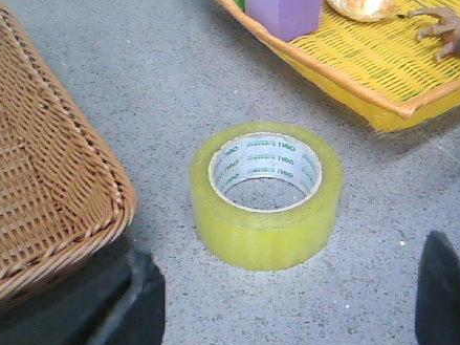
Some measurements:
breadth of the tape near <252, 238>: 101 mm.
